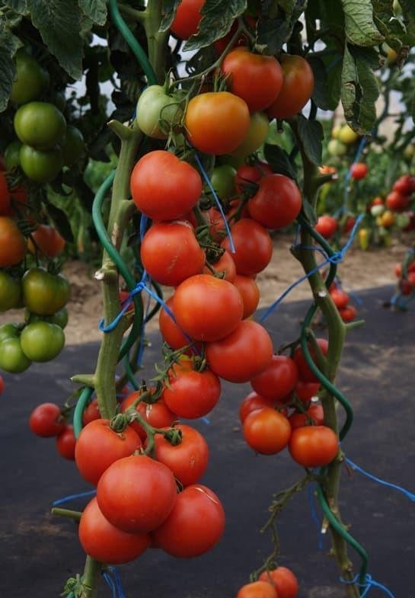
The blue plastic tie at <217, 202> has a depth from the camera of 42.9 inches.
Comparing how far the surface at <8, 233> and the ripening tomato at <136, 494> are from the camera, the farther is the surface at <8, 233>.
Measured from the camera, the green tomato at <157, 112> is 41.4 inches away.
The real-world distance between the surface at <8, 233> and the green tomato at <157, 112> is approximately 15.5 inches.
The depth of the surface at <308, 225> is 52.0 inches.
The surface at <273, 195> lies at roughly 47.6 inches from the camera.
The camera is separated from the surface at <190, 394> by 41.8 inches.
